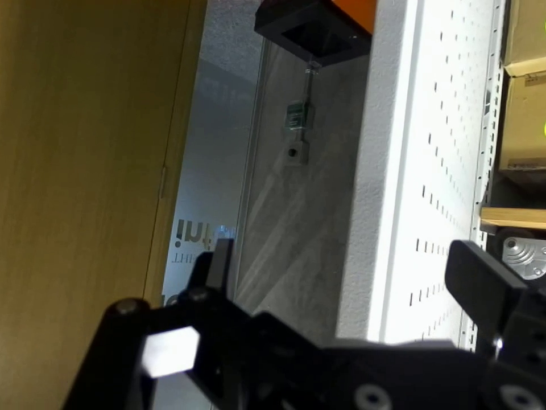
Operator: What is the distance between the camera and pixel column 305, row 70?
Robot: approx. 146.7 cm
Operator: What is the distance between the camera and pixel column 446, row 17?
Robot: approx. 29.9 cm
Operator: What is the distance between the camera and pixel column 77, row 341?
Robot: approx. 108.3 cm
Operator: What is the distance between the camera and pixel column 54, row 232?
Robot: approx. 103.5 cm
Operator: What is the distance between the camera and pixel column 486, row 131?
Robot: approx. 77.2 cm
